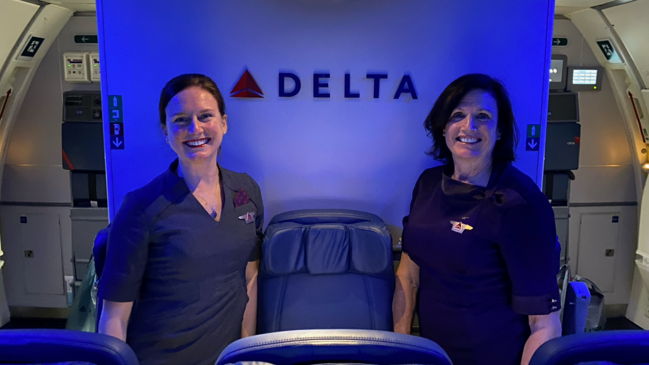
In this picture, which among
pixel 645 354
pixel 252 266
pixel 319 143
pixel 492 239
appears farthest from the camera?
pixel 319 143

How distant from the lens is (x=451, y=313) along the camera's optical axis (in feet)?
5.41

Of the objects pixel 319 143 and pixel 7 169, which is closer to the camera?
pixel 319 143

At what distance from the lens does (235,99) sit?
229 cm

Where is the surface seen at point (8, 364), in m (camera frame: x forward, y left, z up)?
(0.98, 0.72, -0.42)

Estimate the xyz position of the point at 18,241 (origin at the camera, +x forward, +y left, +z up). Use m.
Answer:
(4.30, 3.08, -0.59)

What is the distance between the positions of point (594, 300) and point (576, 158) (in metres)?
1.27

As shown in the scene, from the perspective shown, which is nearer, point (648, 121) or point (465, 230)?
point (465, 230)

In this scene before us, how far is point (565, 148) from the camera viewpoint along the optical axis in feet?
12.7

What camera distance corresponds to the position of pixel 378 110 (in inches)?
91.3

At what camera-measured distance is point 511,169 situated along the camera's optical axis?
1635mm

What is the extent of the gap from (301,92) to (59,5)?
2.77 m

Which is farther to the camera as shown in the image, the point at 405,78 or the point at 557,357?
the point at 405,78

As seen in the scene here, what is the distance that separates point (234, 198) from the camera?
176 centimetres

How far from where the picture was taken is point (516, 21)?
2.27m

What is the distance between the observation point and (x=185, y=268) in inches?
62.1

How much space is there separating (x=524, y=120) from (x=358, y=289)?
1.30m

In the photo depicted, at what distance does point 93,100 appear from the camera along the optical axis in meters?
3.79

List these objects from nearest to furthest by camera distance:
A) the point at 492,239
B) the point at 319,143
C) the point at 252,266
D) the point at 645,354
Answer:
the point at 645,354 < the point at 492,239 < the point at 252,266 < the point at 319,143

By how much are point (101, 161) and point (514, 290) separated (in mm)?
3440

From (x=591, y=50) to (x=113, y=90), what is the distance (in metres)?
4.26

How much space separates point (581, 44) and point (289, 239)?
3.81 metres

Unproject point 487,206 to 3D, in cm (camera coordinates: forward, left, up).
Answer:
(158, -60, -9)
